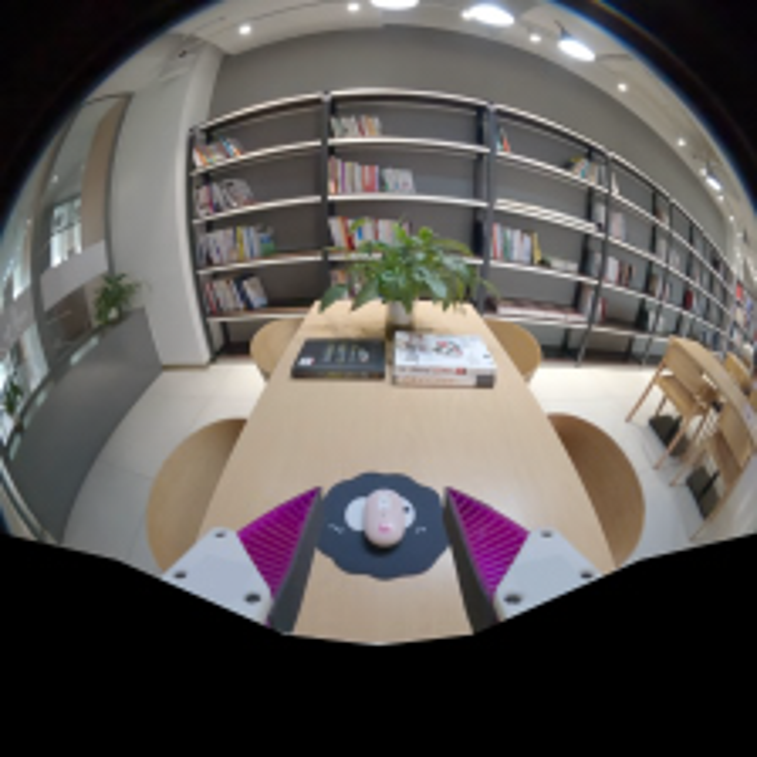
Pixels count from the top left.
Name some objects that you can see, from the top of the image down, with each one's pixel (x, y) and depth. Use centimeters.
- white book: [403, 177], 173.4 cm
- green potted plant: [403, 272], 78.8 cm
- white book: [251, 285], 214.0 cm
- wooden chair: [522, 346], 108.3 cm
- wooden chair: [268, 346], 110.7 cm
- white book: [424, 353], 79.0 cm
- black book: [319, 356], 81.0 cm
- wooden table: [498, 447], 56.5 cm
- wooden chair: [180, 491], 52.6 cm
- pink computer mouse: [383, 511], 41.3 cm
- black mouse pad: [343, 542], 39.7 cm

